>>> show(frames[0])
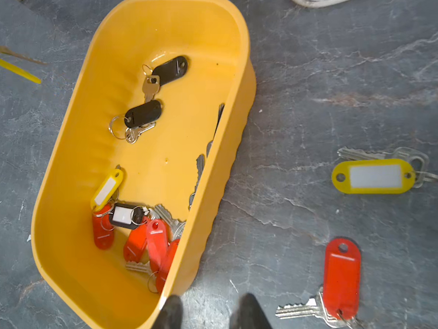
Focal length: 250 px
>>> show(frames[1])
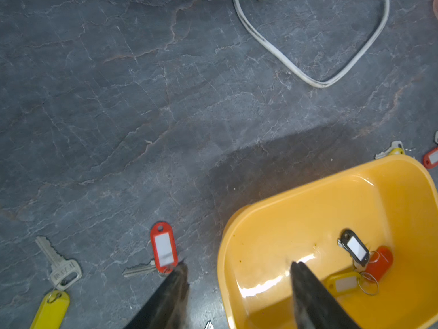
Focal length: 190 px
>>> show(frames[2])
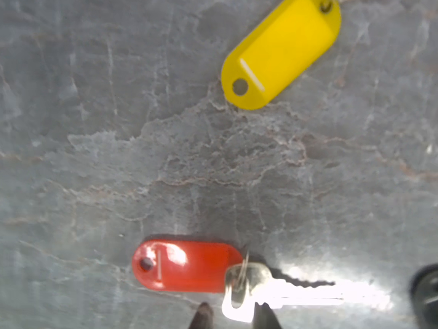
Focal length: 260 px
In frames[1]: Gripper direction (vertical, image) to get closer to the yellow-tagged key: down.
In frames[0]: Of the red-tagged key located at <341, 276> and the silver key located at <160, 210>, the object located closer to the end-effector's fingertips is the red-tagged key.
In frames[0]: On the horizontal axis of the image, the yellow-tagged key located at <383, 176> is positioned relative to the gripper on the right.
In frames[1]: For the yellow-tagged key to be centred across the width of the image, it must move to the right.
